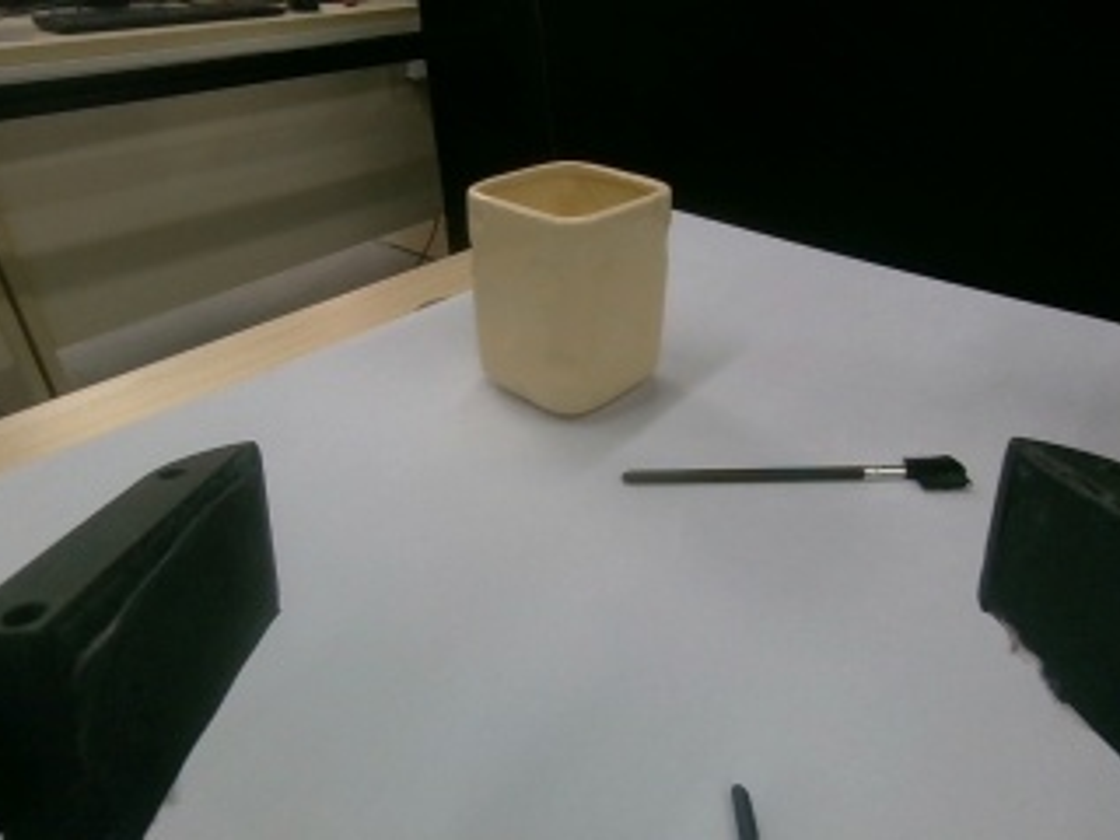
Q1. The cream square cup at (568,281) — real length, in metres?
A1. 0.140 m

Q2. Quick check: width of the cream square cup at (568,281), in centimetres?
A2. 9.9 cm

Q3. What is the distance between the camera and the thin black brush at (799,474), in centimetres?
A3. 35.5 cm

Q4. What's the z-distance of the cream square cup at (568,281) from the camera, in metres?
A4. 0.350 m

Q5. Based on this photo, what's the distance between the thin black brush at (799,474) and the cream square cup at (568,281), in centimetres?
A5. 14.1 cm

